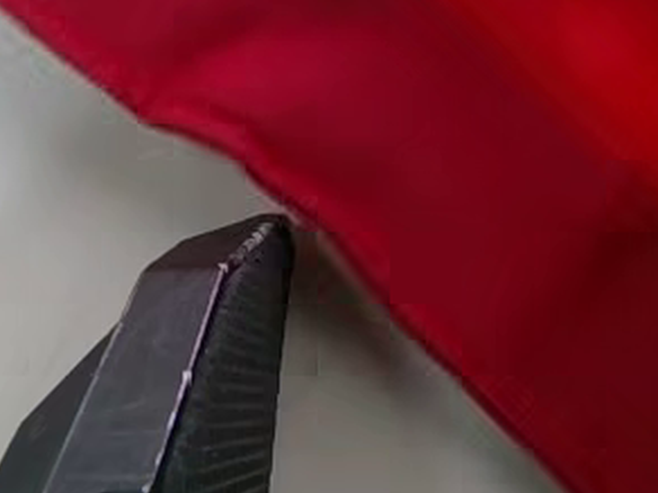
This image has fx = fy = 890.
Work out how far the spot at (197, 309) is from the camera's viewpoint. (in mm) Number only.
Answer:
74
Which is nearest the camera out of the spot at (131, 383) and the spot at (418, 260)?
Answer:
spot at (131, 383)
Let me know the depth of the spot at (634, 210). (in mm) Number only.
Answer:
96
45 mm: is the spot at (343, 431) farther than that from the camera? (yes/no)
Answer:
Yes.
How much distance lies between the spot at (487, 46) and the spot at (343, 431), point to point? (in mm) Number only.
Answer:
47
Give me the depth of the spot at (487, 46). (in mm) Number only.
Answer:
98
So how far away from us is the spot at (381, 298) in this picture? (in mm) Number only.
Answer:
97
